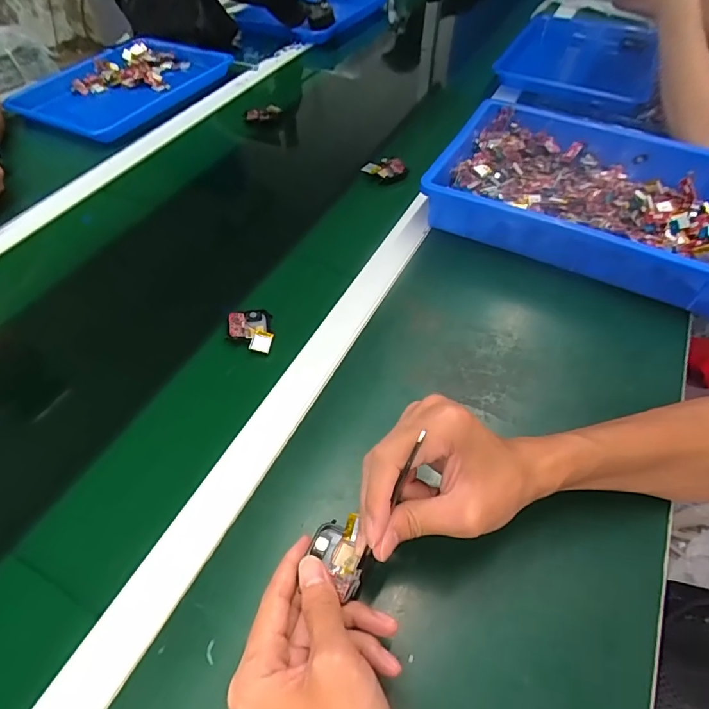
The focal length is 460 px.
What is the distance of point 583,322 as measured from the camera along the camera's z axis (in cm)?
49.4

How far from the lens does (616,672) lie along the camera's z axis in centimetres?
29.6

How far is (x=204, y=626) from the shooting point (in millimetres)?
312

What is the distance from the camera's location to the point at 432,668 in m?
0.300

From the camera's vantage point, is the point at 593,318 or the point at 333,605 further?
the point at 593,318

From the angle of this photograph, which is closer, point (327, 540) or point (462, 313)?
point (327, 540)

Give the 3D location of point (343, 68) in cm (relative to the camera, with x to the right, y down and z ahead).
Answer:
(-3.2, -82.7, 134.0)

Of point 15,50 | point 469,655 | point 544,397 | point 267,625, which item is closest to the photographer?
point 267,625

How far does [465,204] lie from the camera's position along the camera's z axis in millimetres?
513

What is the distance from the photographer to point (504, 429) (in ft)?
1.347

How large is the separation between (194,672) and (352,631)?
0.109 meters

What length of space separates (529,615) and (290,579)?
169 mm

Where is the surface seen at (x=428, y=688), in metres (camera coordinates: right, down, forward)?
(0.047, 0.212, 0.293)

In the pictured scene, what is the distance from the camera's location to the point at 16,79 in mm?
1774

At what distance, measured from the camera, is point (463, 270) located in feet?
1.764

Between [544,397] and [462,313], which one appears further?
[462,313]

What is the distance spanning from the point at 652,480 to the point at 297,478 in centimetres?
26.6

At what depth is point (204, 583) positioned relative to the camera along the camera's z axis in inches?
12.91

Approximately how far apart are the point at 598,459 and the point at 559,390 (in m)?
0.130

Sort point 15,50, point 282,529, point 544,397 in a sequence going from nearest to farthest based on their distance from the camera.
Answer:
point 282,529, point 544,397, point 15,50

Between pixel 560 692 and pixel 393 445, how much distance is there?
19.4 cm

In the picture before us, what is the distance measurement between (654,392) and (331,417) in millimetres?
298

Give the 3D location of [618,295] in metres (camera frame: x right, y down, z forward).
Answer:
(0.290, -0.065, 0.508)
